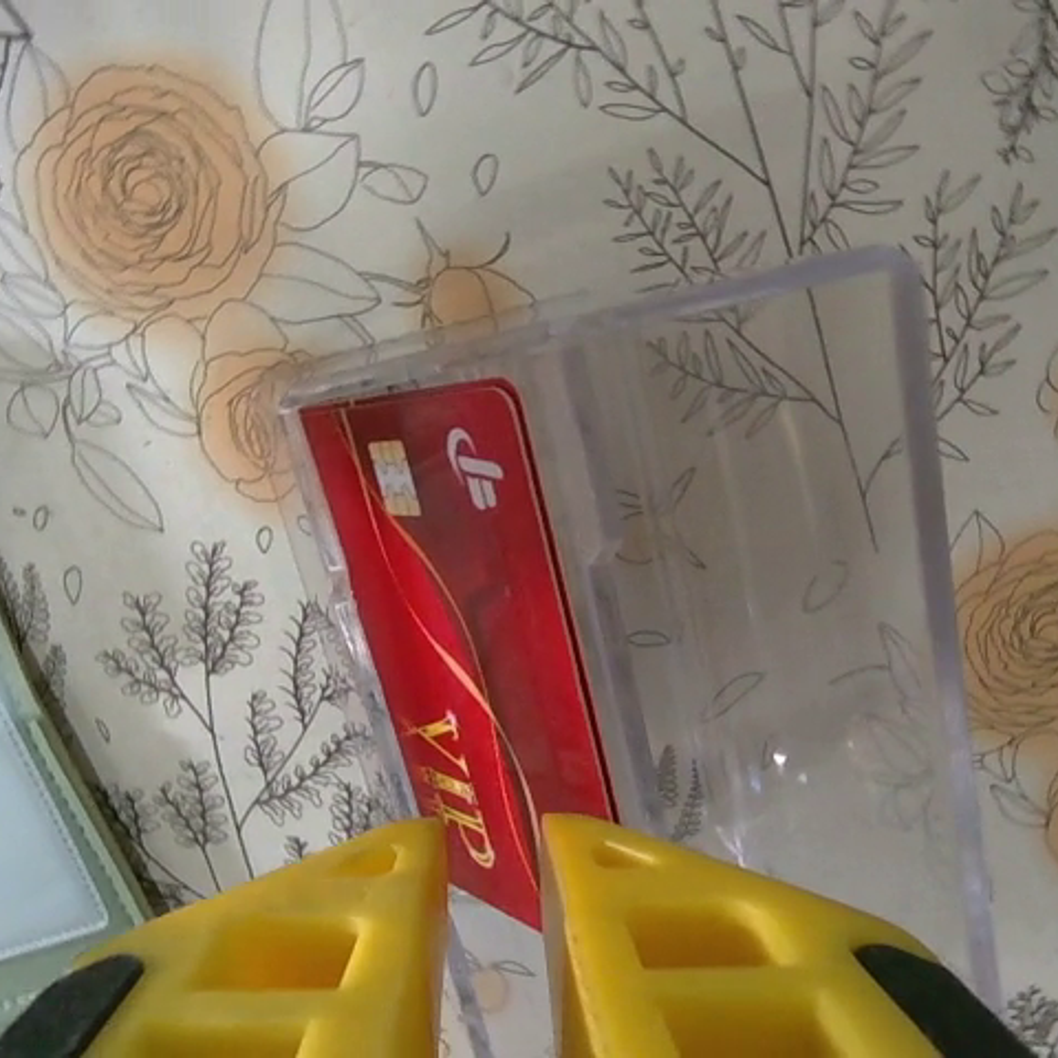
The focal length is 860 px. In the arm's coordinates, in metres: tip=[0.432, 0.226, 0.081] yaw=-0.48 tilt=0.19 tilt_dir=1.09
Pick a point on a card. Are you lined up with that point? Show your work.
Card: pixel (468, 640)
Where the gripper would land: (492, 736)
Error right in the picture ≈ -0.003 m
Error up in the picture ≈ 0.013 m
Picture right, in the arm's axes = (cos(yaw), sin(yaw)) = (cos(-0.48), sin(-0.48)) = (0.887, -0.462)
Picture up, in the arm's axes = (-sin(yaw), cos(yaw)) = (0.462, 0.887)
Move = error right × picture right + error up × picture up = -0.003 × (0.887, -0.462) + 0.013 × (0.462, 0.887) = (0.003, 0.013) m
New position = tip + move = (0.432, 0.226) + (0.003, 0.013) = (0.435, 0.239) m
Length of the move = √(0.003² + 0.013²) = 0.013 m
Lined up (within 0.02 m)? 0.013 < 0.02, so yes
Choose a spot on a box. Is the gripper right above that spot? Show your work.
Box: pixel (765, 554)
Where the gripper would land: (492, 736)
Error right in the picture ≈ 0.049 m
Error up in the picture ≈ 0.015 m
Picture right, in the arm's axes = (cos(yaw), sin(yaw)) = (cos(-0.48), sin(-0.48)) = (0.887, -0.462)
Picture up, in the arm's axes = (-sin(yaw), cos(yaw)) = (0.462, 0.887)
Move = error right × picture right + error up × picture up = 0.049 × (0.887, -0.462) + 0.015 × (0.462, 0.887) = (0.050, -0.009) m
New position = tip + move = (0.432, 0.226) + (0.050, -0.009) = (0.482, 0.217) m
Length of the move = √(0.050² + (-0.009)²) = 0.051 m
Lined up (within 0.02 m)? 0.051 ≥ 0.02, so no
